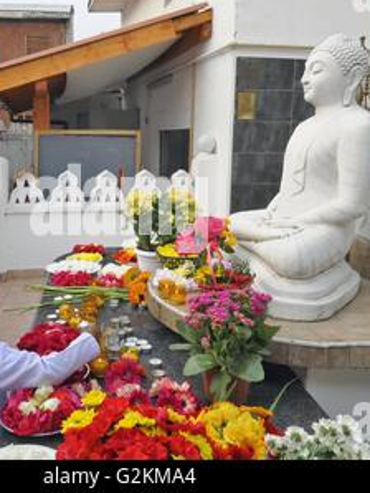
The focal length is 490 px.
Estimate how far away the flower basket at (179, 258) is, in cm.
277.9
